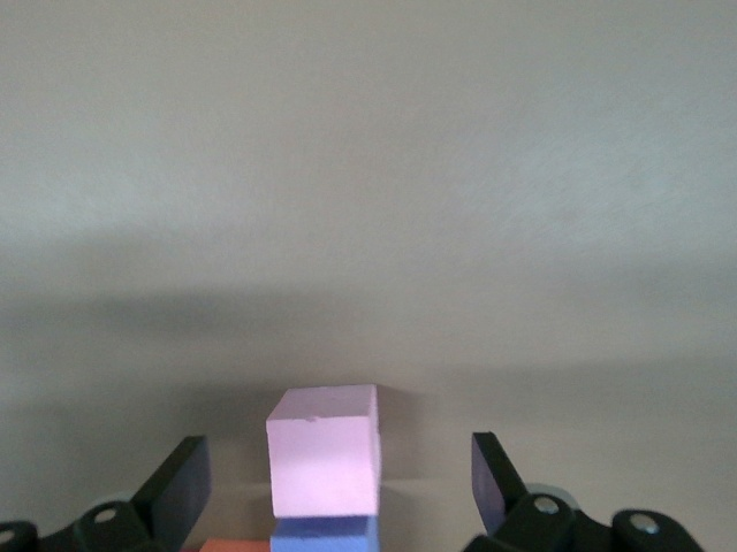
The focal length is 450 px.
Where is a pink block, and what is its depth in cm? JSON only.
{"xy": [320, 428], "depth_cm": 25.1}
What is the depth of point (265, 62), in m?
0.302
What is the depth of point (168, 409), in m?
0.326
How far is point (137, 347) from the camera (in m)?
0.323
